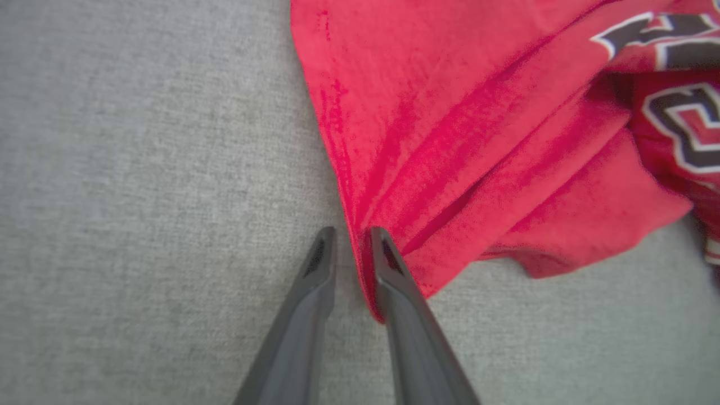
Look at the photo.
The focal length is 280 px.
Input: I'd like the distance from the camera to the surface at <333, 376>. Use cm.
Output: Estimated at 9.2 centimetres.
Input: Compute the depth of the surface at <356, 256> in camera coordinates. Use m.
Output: The camera is 0.094 metres from the surface at <356, 256>.
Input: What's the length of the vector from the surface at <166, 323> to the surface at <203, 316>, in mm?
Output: My estimate is 11 millimetres.
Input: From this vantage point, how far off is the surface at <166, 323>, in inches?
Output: That's 3.3 inches.
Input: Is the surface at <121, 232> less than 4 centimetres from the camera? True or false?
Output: false
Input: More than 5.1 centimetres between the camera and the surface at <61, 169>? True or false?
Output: true
